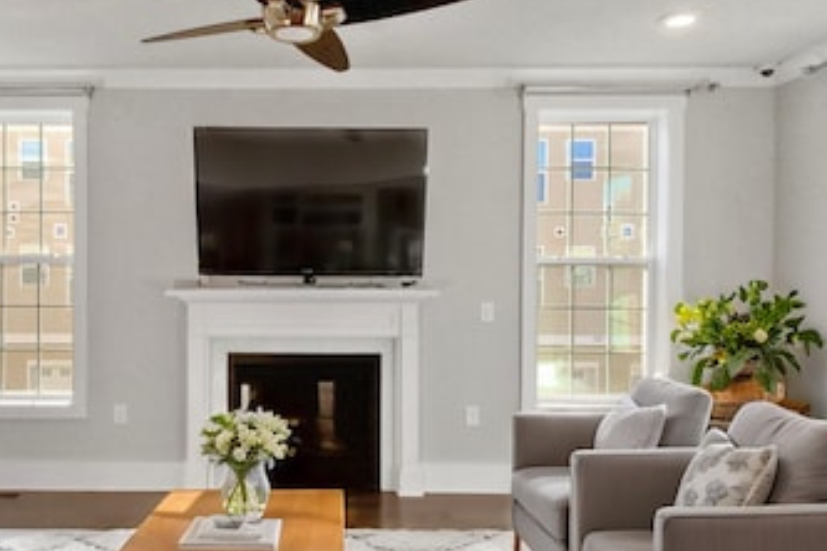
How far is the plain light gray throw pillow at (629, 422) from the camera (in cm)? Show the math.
Opposite edges: (597, 427), (664, 426)
Physical size ~ 28.6 cm
Apparent size = sqrt((664 - 597)**2 + (427 - 426)**2) = 67 px
Focal length ~ 830 px
Distance = focal length * physical size / apparent size = 830 * 28.6 / 67 = 354.3 cm
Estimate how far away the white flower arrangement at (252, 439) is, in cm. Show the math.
Opposite edges: (200, 439), (292, 439)
Physical size ~ 34.0 cm
Apparent size = 292 - 200 = 92 px
Distance = focal length * physical size / apparent size = 830 * 34.0 / 92 = 306.7 cm
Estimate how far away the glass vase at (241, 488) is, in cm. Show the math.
Opposite edges: (253, 464), (253, 521)
Physical size ~ 21.4 cm
Apparent size = 521 - 464 = 57 px
Distance = focal length * physical size / apparent size = 830 * 21.4 / 57 = 311.6 cm
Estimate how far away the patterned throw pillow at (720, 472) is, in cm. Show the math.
Opposite edges: (681, 477), (775, 477)
Physical size ~ 29.3 cm
Apparent size = 775 - 681 = 94 px
Distance = focal length * physical size / apparent size = 830 * 29.3 / 94 = 258.7 cm
